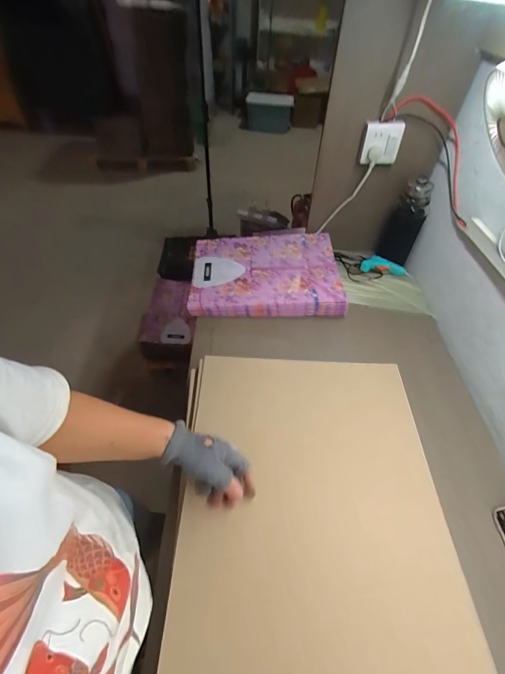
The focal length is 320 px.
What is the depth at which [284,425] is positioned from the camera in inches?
25.46

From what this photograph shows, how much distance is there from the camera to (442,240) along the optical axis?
0.817 metres

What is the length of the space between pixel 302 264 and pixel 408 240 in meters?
0.311

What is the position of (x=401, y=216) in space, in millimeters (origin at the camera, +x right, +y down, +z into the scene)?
(388, -312, 840)

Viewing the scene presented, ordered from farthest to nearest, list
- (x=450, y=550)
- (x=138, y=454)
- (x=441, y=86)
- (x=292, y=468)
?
(x=441, y=86), (x=292, y=468), (x=450, y=550), (x=138, y=454)

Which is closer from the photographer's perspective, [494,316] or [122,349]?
[494,316]

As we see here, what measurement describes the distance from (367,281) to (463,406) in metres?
0.385

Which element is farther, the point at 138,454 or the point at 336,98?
the point at 336,98

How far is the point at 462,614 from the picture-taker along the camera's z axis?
45.5cm

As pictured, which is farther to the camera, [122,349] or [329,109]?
[122,349]

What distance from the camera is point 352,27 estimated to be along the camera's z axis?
2.036 ft

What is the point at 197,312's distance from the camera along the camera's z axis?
812 mm

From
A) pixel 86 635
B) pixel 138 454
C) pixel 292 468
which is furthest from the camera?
pixel 292 468

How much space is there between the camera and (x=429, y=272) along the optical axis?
85.4 cm

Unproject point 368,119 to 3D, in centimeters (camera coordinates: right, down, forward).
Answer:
(26.9, -50.5, 74.8)

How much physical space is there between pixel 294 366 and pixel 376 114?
0.612 metres

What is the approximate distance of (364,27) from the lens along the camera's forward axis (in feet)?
2.092

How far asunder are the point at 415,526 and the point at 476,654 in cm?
15.3

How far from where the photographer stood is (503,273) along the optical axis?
0.597 meters

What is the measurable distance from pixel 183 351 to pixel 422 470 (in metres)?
1.056

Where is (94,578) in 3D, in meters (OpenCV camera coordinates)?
(-0.145, 0.222, 0.297)

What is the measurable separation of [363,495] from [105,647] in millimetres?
446

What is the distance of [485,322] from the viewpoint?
2.141ft
